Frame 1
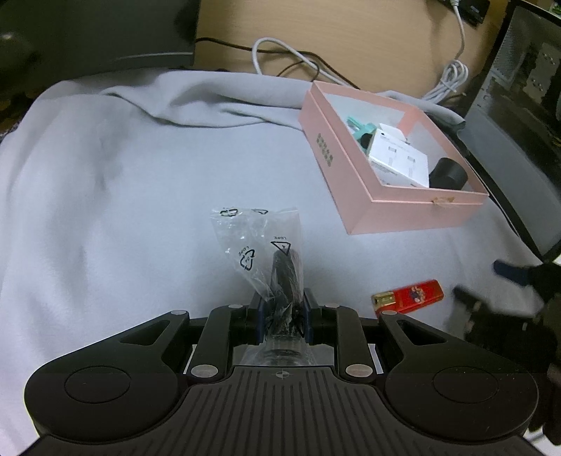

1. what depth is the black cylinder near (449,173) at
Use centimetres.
Approx. 27.3cm
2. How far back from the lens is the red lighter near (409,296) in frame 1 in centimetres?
Approx. 21.1cm
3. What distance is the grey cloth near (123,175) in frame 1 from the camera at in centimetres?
Approx. 22.5cm
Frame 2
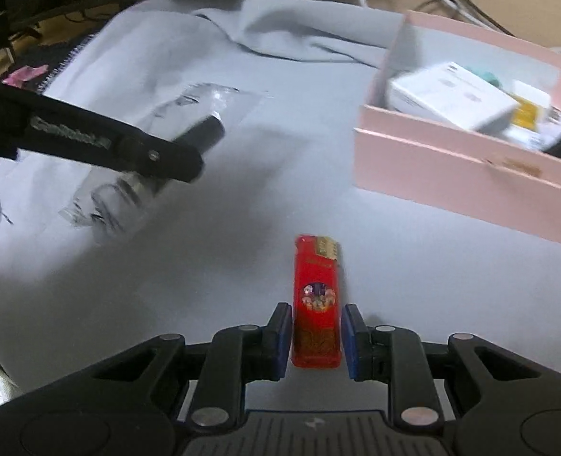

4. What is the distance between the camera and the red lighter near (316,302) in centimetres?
Approx. 15.7cm
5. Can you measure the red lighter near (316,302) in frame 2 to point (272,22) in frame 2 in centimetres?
Approx. 33.1cm
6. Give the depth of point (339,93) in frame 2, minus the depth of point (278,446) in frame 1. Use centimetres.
27.7cm
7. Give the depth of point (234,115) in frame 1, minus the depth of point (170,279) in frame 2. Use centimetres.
11.5cm
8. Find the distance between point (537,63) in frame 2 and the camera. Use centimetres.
Approx. 25.8cm
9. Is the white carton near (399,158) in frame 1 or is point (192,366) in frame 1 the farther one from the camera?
The white carton near (399,158) in frame 1
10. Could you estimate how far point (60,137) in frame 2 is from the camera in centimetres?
Approx. 11.1cm
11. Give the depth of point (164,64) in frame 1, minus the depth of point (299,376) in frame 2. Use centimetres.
8.0cm
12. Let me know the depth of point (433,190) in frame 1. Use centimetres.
Approx. 22.0cm
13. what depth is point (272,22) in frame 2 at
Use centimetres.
Approx. 35.5cm
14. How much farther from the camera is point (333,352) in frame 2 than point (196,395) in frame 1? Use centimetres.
9.5cm
